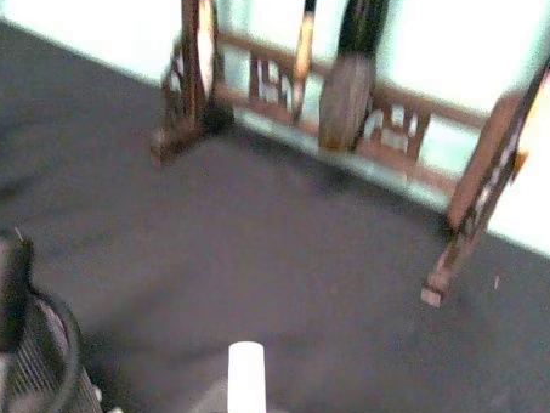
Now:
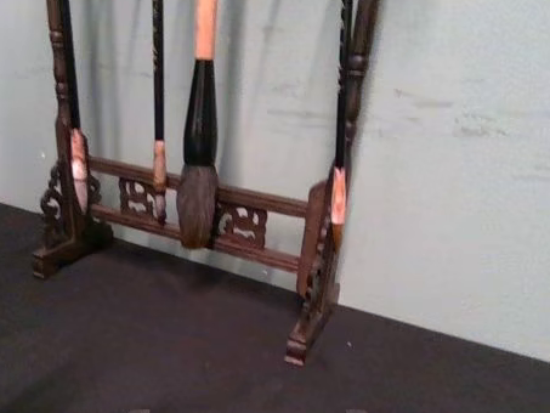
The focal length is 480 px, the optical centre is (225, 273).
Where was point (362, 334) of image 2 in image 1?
[514, 274]
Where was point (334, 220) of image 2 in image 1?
[523, 145]
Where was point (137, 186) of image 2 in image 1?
[271, 67]
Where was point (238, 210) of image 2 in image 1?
[393, 110]
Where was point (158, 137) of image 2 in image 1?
[308, 8]
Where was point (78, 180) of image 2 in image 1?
[203, 56]
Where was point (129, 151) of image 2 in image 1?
[261, 17]
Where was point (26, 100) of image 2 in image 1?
out of view
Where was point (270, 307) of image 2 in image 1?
[406, 226]
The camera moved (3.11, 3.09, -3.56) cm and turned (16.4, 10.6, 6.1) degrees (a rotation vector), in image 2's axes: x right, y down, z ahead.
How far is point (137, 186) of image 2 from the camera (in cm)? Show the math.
Match in image 1: (271, 67)
Lens distortion: small
Corrected for the turn = (271, 67) rotated by (-16.4, -10.6, -6.1) degrees = (168, 216)
Parallax in x = 168 - 137 = 31 px
Pixels from centre = 168 - 225 = -57 px
Depth = (focal length × move right - pixels from centre × move ahead) / parallax = (480 × 3.11 - (-57) × (-3.56)) / 31 = (1492.8 - 202.92) / 31 = 1289.88 / 31 = 41.6 cm
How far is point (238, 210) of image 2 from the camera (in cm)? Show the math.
Match in image 1: (393, 110)
Lens distortion: small
Corrected for the turn = (393, 110) rotated by (-16.4, -10.6, -6.1) degrees = (282, 246)
Parallax in x = 282 - 238 = 44 px
Pixels from centre = 282 - 225 = 57 px
Depth = (focal length × move right - pixels from centre × move ahead) / parallax = (480 × 3.11 - 57 × (-3.56)) / 44 = (1492.8 - (-202.92)) / 44 = 1695.72 / 44 = 38.5 cm
